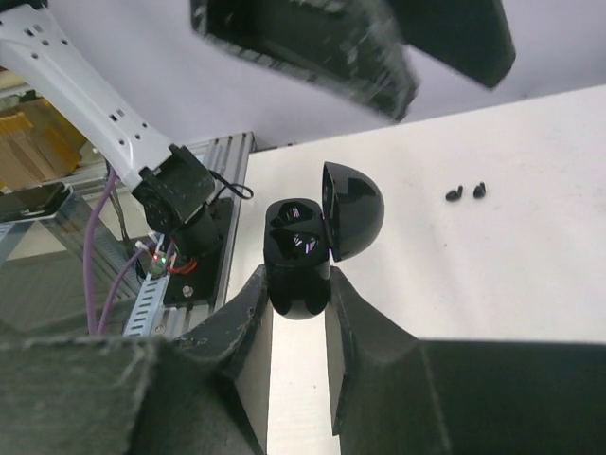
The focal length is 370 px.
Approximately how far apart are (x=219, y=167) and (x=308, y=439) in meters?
0.488

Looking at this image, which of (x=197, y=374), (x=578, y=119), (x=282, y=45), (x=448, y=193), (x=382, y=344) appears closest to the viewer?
(x=197, y=374)

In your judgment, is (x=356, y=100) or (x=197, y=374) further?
(x=356, y=100)

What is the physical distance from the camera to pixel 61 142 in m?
0.751

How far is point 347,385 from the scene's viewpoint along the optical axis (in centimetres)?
8.5

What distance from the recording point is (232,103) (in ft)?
2.304

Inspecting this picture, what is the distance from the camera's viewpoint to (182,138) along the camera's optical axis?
75.2cm

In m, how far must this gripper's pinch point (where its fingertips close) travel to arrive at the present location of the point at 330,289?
0.027

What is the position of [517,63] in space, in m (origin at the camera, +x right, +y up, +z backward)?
(0.382, 0.300, -0.655)

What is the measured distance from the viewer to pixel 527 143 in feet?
1.756

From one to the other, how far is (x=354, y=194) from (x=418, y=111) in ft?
2.218

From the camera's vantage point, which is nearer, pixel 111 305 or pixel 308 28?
pixel 308 28

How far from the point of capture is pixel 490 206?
1.526 ft

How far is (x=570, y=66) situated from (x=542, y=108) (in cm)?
15.4

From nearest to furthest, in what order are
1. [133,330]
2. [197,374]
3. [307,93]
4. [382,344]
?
[197,374] → [382,344] → [133,330] → [307,93]

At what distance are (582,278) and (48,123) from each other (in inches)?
35.81

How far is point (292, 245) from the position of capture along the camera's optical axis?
118 mm

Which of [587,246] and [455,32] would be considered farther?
[587,246]

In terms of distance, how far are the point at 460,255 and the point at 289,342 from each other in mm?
217

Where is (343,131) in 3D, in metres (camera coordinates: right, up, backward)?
(0.078, 0.200, -0.745)

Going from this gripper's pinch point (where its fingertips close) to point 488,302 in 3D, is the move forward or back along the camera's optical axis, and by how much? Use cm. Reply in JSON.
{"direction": "forward", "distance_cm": 22.4}

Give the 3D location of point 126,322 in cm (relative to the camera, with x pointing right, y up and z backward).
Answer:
(-22.7, -11.8, -46.8)

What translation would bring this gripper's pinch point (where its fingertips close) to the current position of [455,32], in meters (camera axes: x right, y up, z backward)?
(0.069, 0.105, -0.013)

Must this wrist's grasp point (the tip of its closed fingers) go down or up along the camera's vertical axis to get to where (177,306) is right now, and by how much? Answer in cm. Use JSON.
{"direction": "down", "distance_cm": 7.8}

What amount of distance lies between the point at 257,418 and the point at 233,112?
2.273ft

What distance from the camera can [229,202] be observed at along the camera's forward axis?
1.904 ft

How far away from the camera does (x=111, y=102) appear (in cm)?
39.0
